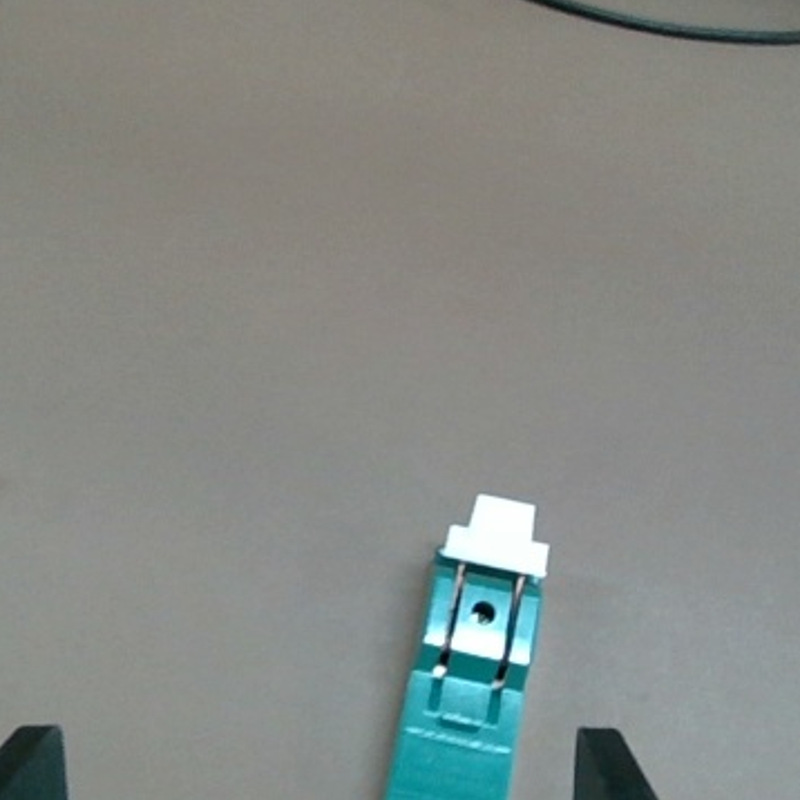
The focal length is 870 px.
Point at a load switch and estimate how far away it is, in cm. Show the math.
Location: (465, 727)
Endpoints: (408, 682), (524, 706)
Size in pixels = sqrt((524 - 408)^2 + (706 - 682)^2) = 118 px
Actual size: about 4.3 cm
Depth = focal length * actual size / size in pixels = 870 * 4.3 / 118 = 31.7 cm
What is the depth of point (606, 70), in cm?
48.0
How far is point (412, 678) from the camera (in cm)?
32.0
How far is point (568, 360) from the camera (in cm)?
40.9
